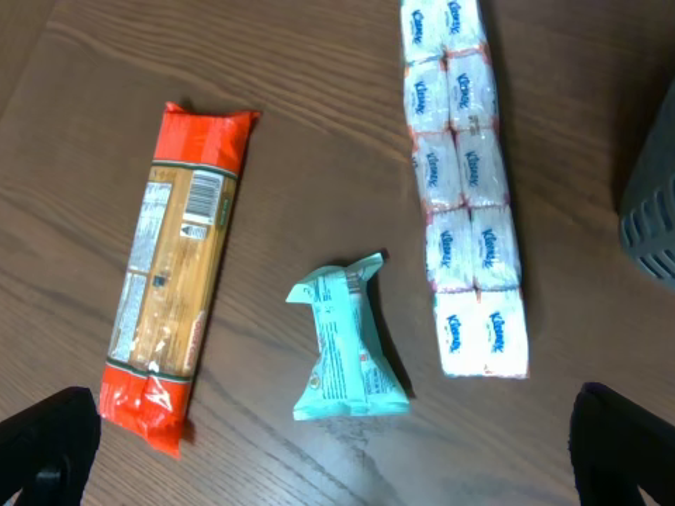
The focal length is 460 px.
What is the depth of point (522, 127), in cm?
35.7
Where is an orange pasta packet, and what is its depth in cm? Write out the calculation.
Location: (175, 267)
Edge pixels: (136, 432), (210, 114)
Apparent span = √((210 − 136)² + (432 − 114)²) = 326 px
True span ≈ 27.7 cm
Distance from the camera = focal length × true span ÷ apparent span = 460 × 27.7 ÷ 326 = 39.1 cm
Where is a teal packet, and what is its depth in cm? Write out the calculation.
Location: (343, 345)
Edge pixels: (342, 267), (352, 415)
Apparent span = √((352 − 342)² + (415 − 267)²) = 148 px
True span ≈ 11.1 cm
Distance from the camera = focal length × true span ÷ apparent span = 460 × 11.1 ÷ 148 = 34.5 cm
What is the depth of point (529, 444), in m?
0.327
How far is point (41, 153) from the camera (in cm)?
49.2
